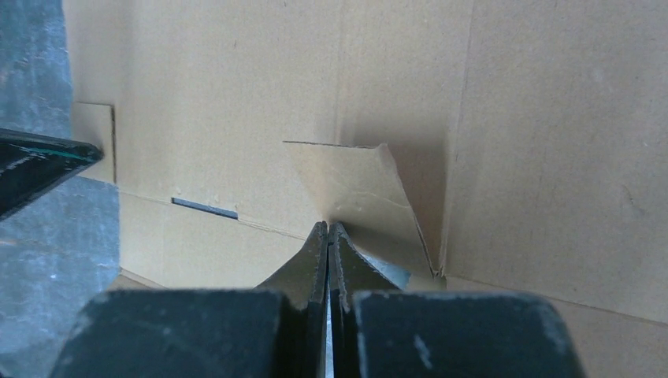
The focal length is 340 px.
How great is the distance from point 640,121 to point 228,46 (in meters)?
0.187

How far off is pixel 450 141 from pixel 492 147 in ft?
0.053

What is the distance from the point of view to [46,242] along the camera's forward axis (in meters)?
0.317

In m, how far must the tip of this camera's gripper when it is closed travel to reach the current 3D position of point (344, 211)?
0.011

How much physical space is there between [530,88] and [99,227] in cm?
30.4

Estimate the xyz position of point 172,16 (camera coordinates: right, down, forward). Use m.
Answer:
(-0.099, -0.107, 0.209)

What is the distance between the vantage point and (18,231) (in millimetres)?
344

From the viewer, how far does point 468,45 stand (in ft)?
0.432

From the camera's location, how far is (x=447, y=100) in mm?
137

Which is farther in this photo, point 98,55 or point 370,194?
point 98,55

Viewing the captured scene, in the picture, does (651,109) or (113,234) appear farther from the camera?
(113,234)

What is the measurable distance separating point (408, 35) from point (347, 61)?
1.14 inches

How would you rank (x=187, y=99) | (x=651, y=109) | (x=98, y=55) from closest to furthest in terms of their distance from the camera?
1. (x=651, y=109)
2. (x=187, y=99)
3. (x=98, y=55)

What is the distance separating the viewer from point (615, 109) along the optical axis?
0.112 metres

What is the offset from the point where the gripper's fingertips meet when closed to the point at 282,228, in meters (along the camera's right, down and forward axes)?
(-0.025, 0.004, 0.033)

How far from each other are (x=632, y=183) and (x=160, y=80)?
247 mm

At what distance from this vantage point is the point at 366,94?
153 mm

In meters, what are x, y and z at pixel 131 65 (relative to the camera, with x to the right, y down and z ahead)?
(-0.139, -0.086, 0.233)

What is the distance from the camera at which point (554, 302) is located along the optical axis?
12.5 cm

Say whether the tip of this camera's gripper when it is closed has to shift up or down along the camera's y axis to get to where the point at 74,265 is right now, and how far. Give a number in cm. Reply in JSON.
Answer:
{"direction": "down", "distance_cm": 4.9}

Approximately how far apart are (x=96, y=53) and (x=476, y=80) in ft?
0.877

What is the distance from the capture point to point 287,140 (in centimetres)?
17.6

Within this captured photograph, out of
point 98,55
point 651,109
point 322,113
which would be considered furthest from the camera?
point 98,55

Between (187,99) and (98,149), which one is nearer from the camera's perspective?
(187,99)

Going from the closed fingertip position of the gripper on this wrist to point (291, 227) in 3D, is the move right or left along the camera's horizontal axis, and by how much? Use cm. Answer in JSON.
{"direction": "left", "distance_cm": 2.0}

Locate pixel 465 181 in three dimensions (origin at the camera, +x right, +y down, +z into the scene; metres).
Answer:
(0.053, -0.003, 0.136)

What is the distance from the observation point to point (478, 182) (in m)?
0.133
